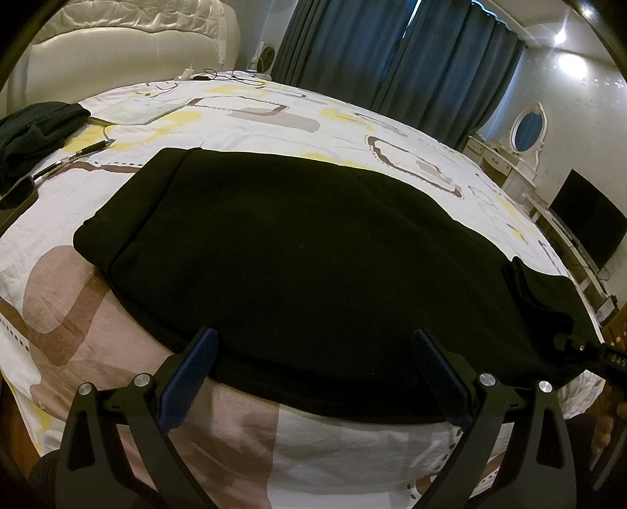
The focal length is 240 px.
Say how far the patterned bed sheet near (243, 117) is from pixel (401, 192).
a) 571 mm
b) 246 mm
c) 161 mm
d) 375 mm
d
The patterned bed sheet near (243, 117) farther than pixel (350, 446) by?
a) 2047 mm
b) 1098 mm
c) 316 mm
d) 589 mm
c
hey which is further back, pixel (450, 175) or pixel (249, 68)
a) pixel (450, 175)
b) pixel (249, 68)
b
